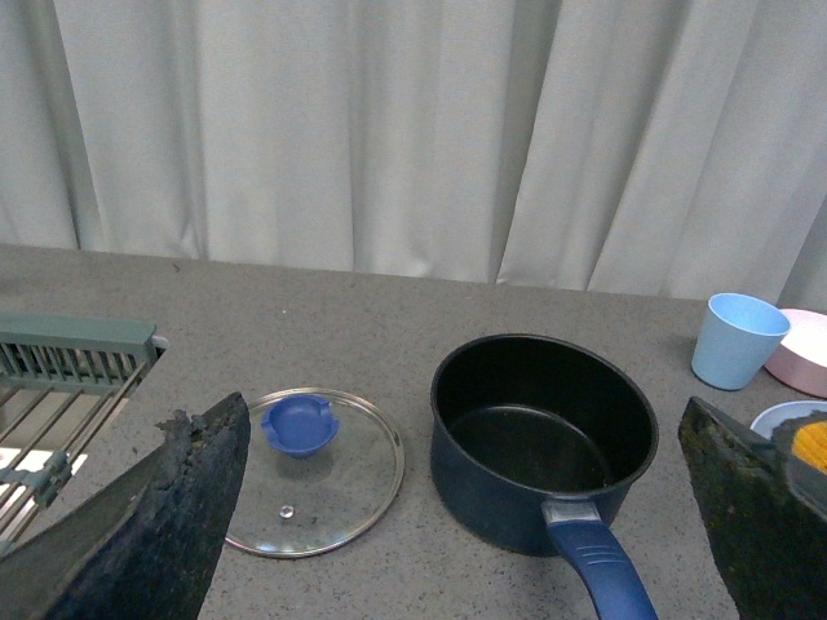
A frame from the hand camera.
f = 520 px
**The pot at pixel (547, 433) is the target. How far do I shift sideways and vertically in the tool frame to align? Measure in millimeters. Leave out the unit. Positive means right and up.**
(113, -262)

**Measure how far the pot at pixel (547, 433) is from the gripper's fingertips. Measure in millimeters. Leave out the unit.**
398

